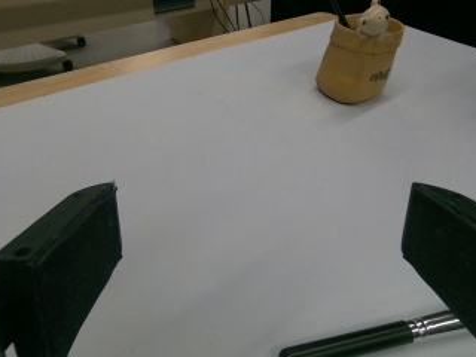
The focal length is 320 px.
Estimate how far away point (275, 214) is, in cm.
24.7
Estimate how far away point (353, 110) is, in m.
0.36
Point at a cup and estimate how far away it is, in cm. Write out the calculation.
Location: (357, 61)
Edges: (328, 47), (390, 68)
Size in pixels = sqrt((390 - 328)^2 + (68 - 47)^2) = 65 px
Real size ≈ 7.1 cm
Distance from the camera = focal length * real size / size in pixels = 320 * 7.1 / 65 = 35.0 cm
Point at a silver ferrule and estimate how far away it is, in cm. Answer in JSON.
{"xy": [435, 323], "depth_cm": 18.0}
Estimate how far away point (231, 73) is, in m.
0.42
